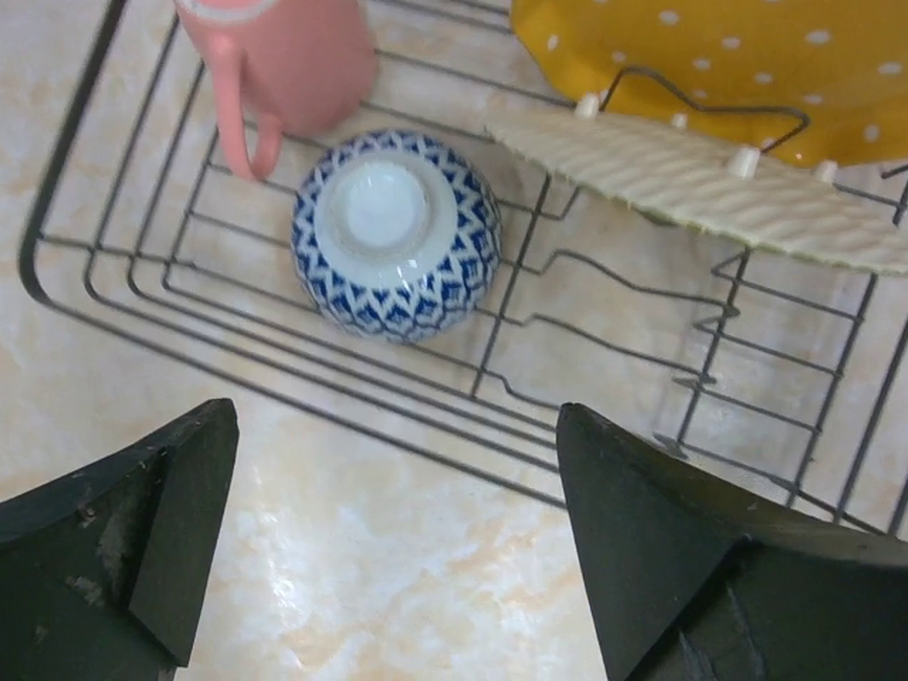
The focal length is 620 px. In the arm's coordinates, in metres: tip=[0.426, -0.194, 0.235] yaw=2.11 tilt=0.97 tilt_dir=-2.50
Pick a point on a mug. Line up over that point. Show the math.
Mug: at (283, 48)
Going straight down, the gripper lands at: (445, 408)
Offset right in the picture ≈ -0.063 m
Offset up in the picture ≈ 0.159 m
Picture right, in the arm's axes = (cos(yaw), sin(yaw)) = (cos(2.11), sin(2.11)) = (-0.513, 0.858)
Picture up, in the arm's axes = (-sin(yaw), cos(yaw)) = (-0.858, -0.513)
Move = offset right × picture right + offset up × picture up = -0.063 × (-0.513, 0.858) + 0.159 × (-0.858, -0.513) = (-0.104, -0.136) m
Goal = tip + move = (0.426, -0.194) + (-0.104, -0.136) = (0.322, -0.330) m
Length of the move = √((-0.104)² + (-0.136)²) = 0.171 m
Lined up already (within 0.02 m)? 0.171 ≥ 0.02, so no
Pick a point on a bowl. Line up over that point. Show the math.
Bowl: at (396, 209)
Going straight down, the gripper lands at: (445, 408)
Offset right in the picture ≈ -0.017 m
Offset up in the picture ≈ 0.093 m
Picture right, in the arm's axes = (cos(yaw), sin(yaw)) = (cos(2.11), sin(2.11)) = (-0.513, 0.858)
Picture up, in the arm's axes = (-sin(yaw), cos(yaw)) = (-0.858, -0.513)
Move = offset right × picture right + offset up × picture up = -0.017 × (-0.513, 0.858) + 0.093 × (-0.858, -0.513) = (-0.071, -0.062) m
Goal = tip + move = (0.426, -0.194) + (-0.071, -0.062) = (0.355, -0.256) m
Length of the move = √((-0.071)² + (-0.062)²) = 0.094 m
Lined up already (within 0.02 m)? 0.094 ≥ 0.02, so no
